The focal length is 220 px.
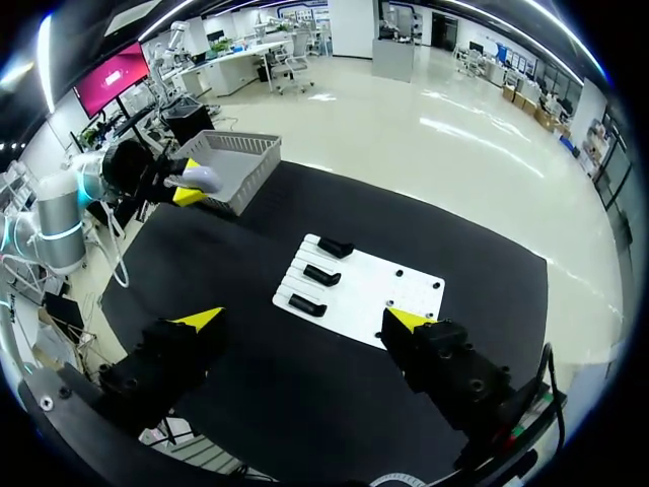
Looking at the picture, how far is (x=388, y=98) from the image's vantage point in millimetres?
2287

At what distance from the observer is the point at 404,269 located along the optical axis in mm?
376

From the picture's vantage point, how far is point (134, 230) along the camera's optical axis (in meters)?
1.408

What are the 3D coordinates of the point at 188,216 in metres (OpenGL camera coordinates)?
(-0.333, 0.055, -0.507)

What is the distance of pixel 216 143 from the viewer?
24.86 inches

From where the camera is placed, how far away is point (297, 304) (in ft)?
1.132

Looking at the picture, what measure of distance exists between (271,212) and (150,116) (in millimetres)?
2002

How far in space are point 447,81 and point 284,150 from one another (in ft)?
12.697

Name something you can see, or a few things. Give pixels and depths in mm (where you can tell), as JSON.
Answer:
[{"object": "basket", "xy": [248, 163]}, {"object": "white board", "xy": [375, 289], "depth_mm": 364}]

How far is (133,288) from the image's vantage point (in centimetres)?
40.8

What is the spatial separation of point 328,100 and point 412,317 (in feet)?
9.307

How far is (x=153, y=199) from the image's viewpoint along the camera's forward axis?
0.241 meters

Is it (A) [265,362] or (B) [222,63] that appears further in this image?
(B) [222,63]

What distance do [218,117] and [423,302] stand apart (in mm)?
3160

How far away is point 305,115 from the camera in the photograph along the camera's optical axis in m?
2.150

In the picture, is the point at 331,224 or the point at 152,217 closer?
the point at 331,224

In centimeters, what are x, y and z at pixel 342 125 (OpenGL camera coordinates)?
(30.5, 113.8, -196.6)

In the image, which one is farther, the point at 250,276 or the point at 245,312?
the point at 250,276
